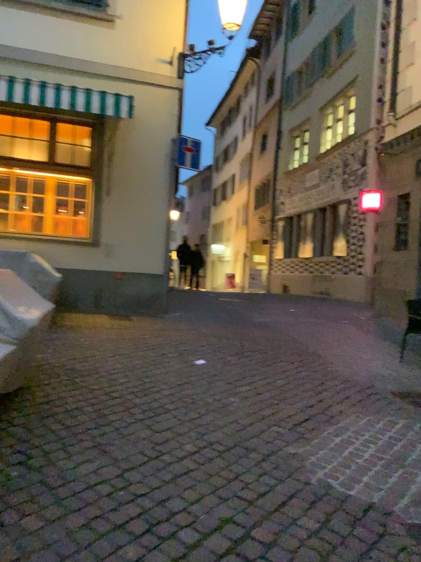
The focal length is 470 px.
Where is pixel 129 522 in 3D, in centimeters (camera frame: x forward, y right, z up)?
(213, -37, -113)

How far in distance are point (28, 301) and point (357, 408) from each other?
9.39 ft

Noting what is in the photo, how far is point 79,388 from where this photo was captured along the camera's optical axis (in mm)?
3760

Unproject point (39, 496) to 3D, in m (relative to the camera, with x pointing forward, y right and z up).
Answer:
(2.25, -0.82, -1.06)

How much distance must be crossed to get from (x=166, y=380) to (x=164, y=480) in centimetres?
175

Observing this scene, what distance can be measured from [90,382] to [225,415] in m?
1.20

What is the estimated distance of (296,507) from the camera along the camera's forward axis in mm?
2400

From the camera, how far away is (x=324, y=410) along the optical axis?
3914mm

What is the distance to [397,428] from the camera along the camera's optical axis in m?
3.68

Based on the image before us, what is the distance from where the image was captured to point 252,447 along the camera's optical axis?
3055 mm

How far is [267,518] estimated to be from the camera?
2.28 m

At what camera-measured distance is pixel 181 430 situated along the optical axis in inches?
126

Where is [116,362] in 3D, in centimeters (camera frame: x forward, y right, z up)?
(461, -92, -86)

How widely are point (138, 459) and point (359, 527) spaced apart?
124 centimetres

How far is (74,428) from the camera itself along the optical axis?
3035 mm

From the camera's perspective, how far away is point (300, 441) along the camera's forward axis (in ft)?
10.6
